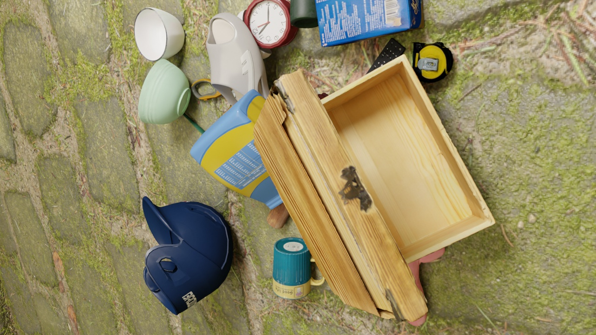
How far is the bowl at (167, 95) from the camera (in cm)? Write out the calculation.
Endpoints: (163, 58), (163, 124)
Real size ≈ 14.9 cm
Size in pixels = 124 - 58 = 66 px
Focal length ≈ 430 px
Distance = focal length * real size / size in pixels = 430 * 14.9 / 66 = 97.1 cm
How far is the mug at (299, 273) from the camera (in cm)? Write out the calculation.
Endpoints: (297, 237), (297, 299)
Real size ≈ 13.1 cm
Size in pixels = 299 - 237 = 62 px
Distance = focal length * real size / size in pixels = 430 * 13.1 / 62 = 90.9 cm
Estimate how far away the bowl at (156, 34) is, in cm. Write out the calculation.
Endpoints: (155, 7), (155, 61)
Real size ≈ 12.1 cm
Size in pixels = 61 - 7 = 54 px
Distance = focal length * real size / size in pixels = 430 * 12.1 / 54 = 96.4 cm
